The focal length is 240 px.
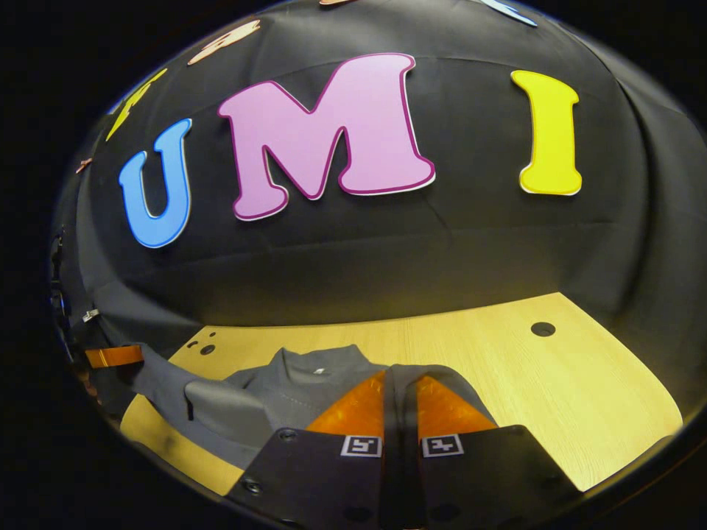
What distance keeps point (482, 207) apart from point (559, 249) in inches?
9.02

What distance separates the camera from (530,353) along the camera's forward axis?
28.8cm

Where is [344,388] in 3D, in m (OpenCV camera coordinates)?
(-0.024, 0.233, 0.349)

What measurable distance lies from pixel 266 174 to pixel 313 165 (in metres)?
0.09

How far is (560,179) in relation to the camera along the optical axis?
0.28 m

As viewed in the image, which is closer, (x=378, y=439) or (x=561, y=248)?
(x=378, y=439)

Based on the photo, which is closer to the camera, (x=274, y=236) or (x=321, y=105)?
(x=321, y=105)

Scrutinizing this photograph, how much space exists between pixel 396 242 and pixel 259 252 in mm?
267

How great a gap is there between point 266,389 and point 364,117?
0.55 meters

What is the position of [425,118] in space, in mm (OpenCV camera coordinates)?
(96, -255, 281)

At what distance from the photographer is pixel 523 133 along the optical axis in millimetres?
257

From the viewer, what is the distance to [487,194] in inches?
13.06

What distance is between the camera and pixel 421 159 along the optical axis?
317mm

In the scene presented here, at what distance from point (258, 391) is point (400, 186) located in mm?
477

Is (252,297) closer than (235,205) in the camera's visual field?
No

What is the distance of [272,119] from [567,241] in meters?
0.63

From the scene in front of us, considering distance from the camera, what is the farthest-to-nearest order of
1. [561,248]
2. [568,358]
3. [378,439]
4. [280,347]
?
[280,347] → [561,248] → [568,358] → [378,439]

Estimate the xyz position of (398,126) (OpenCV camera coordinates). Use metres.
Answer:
(0.057, -0.237, 0.294)

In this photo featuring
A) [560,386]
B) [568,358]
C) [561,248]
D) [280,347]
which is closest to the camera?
[560,386]

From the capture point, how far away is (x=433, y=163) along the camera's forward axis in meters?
0.32

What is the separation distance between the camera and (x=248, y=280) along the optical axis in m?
0.49

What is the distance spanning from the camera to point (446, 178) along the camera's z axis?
12.97 inches

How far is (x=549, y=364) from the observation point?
9.62 inches
